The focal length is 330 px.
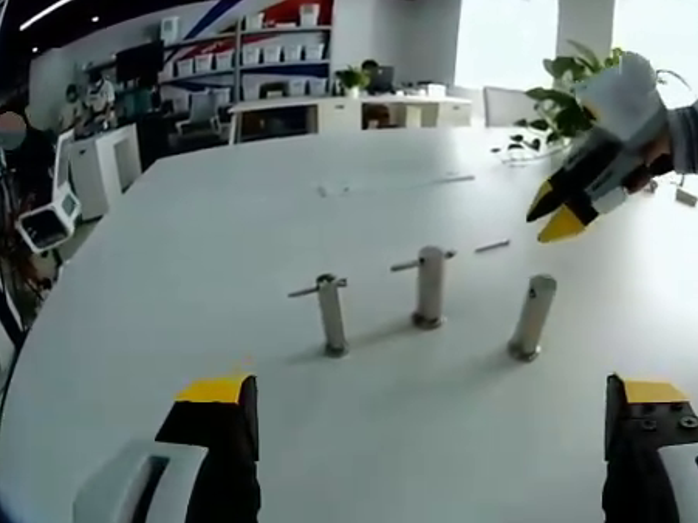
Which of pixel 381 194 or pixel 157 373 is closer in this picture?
pixel 157 373

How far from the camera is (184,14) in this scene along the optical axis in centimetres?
371.9

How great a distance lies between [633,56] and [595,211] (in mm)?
149

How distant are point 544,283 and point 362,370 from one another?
13.7 cm

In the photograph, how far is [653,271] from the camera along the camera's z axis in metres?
0.276

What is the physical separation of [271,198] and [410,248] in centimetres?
26.7

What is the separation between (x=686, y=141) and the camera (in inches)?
5.88

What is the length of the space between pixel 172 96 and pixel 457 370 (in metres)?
5.460

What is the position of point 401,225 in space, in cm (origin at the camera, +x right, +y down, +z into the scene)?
(6.8, -4.7, 41.8)

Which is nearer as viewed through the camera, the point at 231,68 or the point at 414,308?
the point at 414,308

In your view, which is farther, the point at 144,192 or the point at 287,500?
the point at 144,192

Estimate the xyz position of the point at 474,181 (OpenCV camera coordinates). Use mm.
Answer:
(233, -150, 570)

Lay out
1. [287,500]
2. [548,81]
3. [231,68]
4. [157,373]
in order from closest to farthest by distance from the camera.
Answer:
[287,500], [157,373], [548,81], [231,68]

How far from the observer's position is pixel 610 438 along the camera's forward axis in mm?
63

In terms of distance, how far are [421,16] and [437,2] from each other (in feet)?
1.555

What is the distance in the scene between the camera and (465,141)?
917 mm

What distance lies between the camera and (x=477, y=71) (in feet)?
11.094

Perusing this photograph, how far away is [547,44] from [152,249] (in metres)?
3.527

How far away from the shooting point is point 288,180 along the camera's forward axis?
60.4 cm

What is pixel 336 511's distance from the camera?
0.447 ft

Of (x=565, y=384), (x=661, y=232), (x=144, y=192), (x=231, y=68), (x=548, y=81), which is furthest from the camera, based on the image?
(x=231, y=68)

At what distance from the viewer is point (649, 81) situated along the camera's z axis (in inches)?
5.51

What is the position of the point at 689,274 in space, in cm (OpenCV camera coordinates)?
(43.8, 3.1, 25.5)
